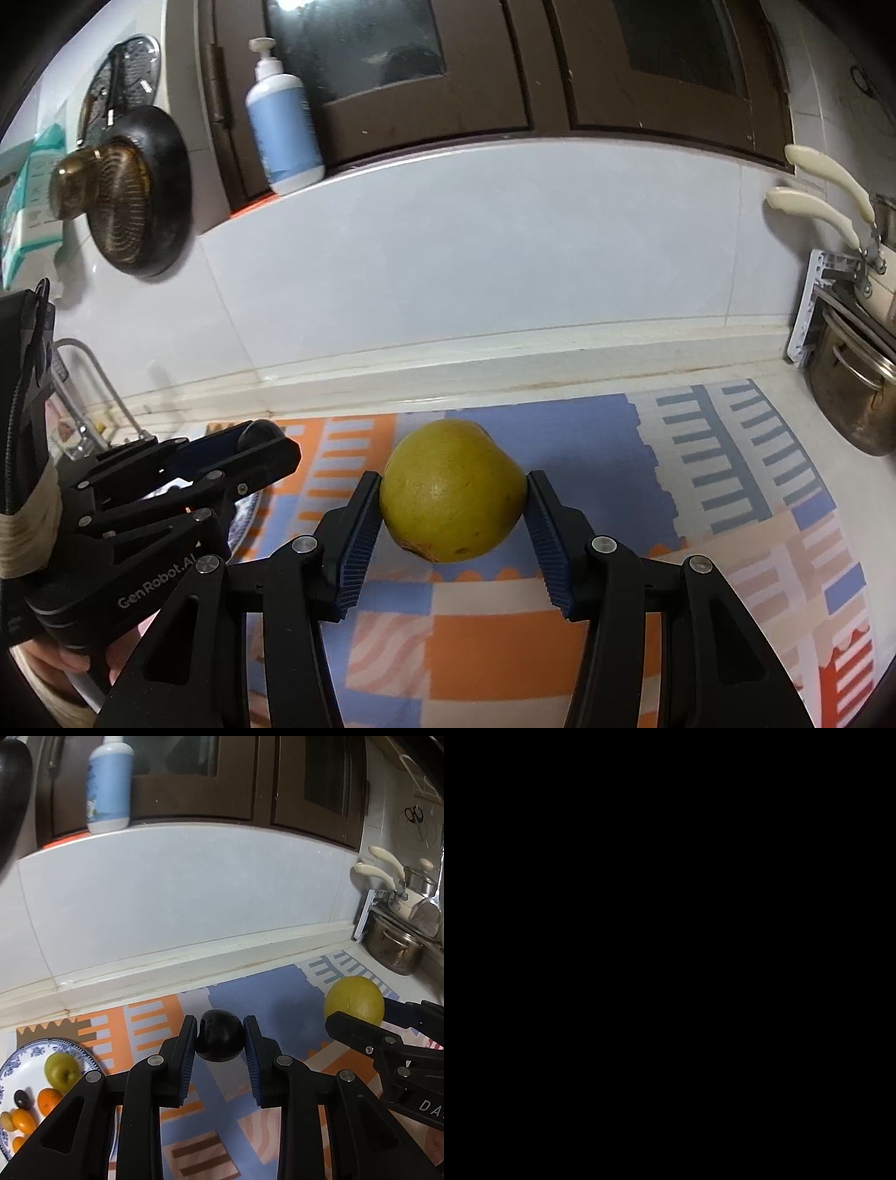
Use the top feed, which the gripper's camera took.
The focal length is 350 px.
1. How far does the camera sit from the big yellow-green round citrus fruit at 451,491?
0.099 m
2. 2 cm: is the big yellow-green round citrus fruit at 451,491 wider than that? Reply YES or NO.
YES
